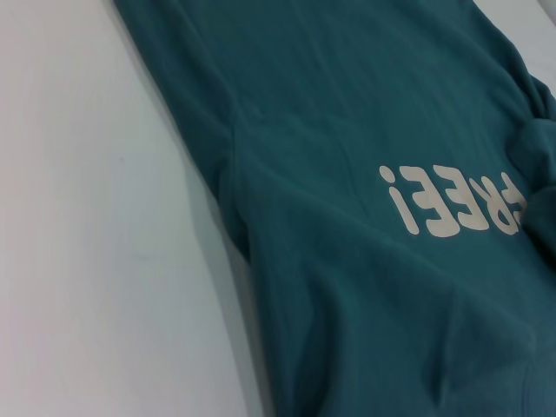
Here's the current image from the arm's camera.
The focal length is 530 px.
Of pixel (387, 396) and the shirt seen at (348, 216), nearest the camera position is pixel (387, 396).
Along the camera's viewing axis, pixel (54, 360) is 6.6 inches out.
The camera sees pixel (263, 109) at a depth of 11.3 inches.
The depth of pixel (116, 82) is 9.8 inches.
